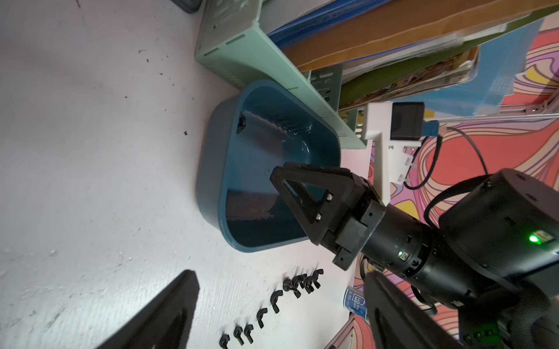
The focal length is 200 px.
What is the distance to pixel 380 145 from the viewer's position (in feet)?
0.61

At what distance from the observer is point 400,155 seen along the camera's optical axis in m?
0.18

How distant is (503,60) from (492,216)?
0.508ft

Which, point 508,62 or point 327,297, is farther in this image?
point 327,297

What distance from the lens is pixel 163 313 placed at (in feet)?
0.23

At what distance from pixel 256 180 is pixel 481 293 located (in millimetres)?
253

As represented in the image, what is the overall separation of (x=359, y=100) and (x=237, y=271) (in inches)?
11.34

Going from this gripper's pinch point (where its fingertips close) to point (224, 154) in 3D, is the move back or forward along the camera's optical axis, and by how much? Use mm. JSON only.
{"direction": "forward", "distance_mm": 76}

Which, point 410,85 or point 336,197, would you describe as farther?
point 410,85

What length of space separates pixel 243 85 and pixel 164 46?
0.268 ft

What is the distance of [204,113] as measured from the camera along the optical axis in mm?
211

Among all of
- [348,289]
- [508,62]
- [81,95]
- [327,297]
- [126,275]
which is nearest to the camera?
[81,95]

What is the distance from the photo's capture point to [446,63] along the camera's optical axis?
208mm

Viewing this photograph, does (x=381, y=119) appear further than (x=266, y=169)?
No

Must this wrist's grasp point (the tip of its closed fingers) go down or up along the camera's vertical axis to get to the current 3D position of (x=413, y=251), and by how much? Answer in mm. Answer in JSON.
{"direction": "down", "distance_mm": 19}

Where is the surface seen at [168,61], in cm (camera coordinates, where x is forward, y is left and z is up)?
(18.0, 10.3, 9.5)

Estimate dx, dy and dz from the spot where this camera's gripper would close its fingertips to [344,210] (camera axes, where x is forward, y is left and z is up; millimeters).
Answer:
(92, -61, 16)

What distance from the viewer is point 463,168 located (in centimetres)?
63.3

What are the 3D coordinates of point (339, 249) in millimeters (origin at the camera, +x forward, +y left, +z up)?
(183, -56, -68)

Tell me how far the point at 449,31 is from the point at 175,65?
0.724 ft

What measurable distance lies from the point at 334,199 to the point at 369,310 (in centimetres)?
10.8

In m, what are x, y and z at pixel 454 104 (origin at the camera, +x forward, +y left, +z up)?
(0.215, -0.193, 0.069)

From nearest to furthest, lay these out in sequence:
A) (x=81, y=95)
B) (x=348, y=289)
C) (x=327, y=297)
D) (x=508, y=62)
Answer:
(x=81, y=95) < (x=508, y=62) < (x=327, y=297) < (x=348, y=289)

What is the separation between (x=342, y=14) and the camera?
0.553 feet

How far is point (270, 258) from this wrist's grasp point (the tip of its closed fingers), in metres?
0.24

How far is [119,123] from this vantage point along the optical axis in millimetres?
156

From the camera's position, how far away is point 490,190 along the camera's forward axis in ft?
0.49
